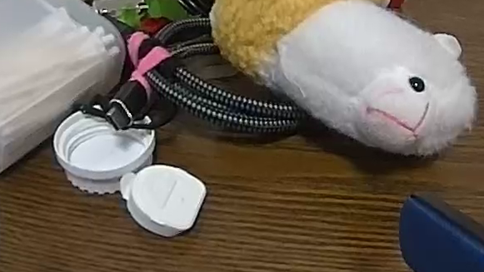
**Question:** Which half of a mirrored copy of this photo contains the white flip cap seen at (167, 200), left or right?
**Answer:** Right.

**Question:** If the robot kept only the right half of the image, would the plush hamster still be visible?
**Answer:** Yes.

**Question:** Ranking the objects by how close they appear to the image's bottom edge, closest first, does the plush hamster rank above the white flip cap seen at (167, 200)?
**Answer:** No.

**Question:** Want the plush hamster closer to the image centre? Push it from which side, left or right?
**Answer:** Right.

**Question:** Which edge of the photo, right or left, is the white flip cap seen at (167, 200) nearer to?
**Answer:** Left.

